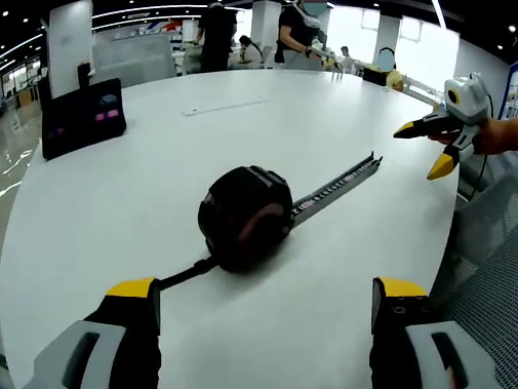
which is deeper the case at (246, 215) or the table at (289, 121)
table
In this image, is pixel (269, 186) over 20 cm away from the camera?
no
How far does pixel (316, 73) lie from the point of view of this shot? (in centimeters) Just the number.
137.8
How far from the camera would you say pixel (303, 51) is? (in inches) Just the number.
52.3
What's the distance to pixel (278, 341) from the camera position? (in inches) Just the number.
6.0
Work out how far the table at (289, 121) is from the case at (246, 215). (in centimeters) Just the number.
41.0
